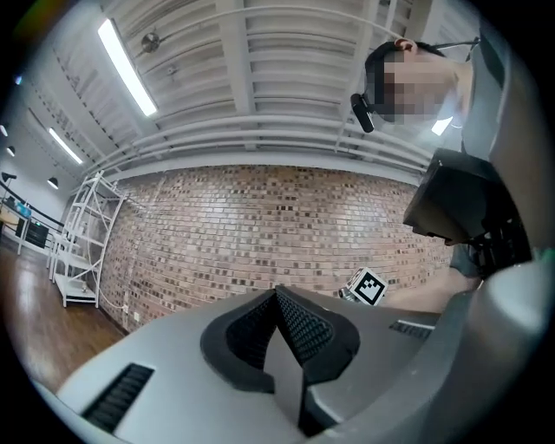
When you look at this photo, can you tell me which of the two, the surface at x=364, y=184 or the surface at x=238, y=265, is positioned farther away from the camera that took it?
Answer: That would be the surface at x=364, y=184.
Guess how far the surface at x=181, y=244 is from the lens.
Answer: Somewhere near 1.17 m.
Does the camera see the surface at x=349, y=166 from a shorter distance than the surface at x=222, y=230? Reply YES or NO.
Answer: NO
